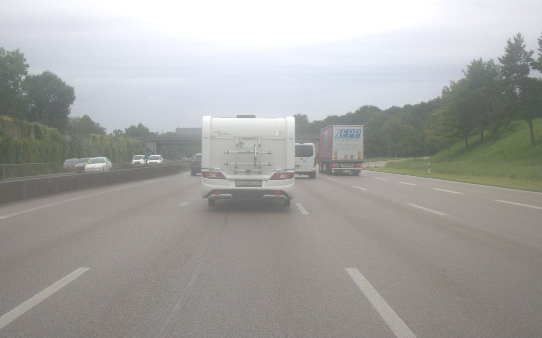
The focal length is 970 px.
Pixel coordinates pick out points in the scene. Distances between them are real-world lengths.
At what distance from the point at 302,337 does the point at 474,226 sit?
510 inches

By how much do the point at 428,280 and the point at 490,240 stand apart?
227 inches

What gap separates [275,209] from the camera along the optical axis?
26204mm

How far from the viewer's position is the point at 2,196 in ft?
86.4

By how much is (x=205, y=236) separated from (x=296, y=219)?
202 inches

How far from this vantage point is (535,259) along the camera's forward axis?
14.2m

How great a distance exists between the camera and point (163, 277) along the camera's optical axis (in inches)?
462

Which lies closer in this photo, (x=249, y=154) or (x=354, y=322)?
(x=354, y=322)

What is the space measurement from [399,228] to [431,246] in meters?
3.75

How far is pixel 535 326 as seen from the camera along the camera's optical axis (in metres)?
8.73

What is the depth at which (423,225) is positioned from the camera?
20.5 m

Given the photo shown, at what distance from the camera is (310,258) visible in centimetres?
1407

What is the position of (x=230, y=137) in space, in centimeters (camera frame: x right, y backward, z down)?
(-97, -2403, -68)

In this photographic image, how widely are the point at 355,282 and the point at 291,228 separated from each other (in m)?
8.12

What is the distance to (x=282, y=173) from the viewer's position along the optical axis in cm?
2401

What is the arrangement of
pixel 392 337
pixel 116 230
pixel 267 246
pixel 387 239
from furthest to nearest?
pixel 116 230
pixel 387 239
pixel 267 246
pixel 392 337

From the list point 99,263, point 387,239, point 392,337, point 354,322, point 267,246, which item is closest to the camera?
point 392,337

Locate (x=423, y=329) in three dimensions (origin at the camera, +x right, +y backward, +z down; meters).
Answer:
(1.35, -8.50, 1.43)

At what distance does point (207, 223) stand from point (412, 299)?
1093cm

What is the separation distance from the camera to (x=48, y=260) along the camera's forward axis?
529 inches

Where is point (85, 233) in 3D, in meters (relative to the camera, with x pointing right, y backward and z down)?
(-3.39, -17.88, 1.25)

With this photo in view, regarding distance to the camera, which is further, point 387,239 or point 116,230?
point 116,230

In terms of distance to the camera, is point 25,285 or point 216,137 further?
point 216,137
